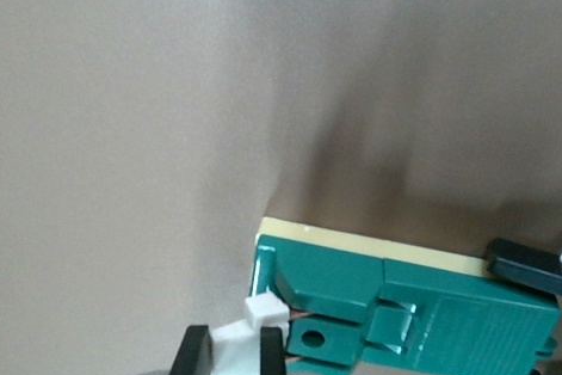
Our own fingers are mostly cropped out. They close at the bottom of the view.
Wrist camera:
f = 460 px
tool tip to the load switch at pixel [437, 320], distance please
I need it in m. 0.081 metres
